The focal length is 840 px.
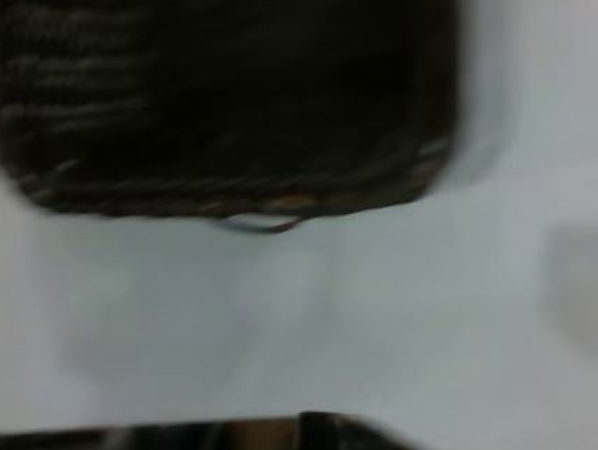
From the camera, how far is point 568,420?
0.387 m

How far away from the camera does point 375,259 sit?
0.409 meters

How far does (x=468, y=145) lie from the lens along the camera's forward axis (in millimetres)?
387

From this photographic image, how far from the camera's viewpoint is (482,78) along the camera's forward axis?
0.381 m

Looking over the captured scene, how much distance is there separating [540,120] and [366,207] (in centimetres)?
9.6

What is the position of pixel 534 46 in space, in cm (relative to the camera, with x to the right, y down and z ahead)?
(10.0, -7.6, 37.2)

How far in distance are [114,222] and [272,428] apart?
0.141m

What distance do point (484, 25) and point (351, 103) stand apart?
0.215 feet

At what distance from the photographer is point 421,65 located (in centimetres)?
32.7

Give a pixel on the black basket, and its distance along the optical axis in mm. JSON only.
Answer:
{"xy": [221, 56], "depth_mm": 417}

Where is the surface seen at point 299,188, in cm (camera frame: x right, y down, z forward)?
(0.0, -1.4, 33.0)

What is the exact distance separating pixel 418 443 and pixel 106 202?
19.2cm

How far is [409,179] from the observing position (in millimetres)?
320

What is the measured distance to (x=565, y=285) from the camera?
0.380m

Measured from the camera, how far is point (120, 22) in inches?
16.20

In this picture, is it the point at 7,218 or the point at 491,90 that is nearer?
the point at 491,90
